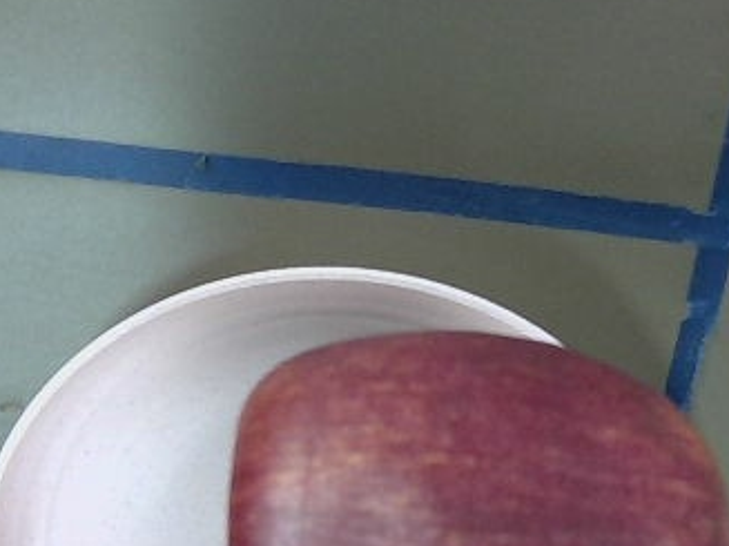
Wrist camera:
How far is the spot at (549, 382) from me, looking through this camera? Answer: 136mm
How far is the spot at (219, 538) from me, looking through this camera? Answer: 301mm
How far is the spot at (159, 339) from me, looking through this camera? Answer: 270mm
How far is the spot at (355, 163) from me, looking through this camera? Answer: 276mm
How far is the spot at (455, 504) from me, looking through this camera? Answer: 121mm
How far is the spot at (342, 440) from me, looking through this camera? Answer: 128mm
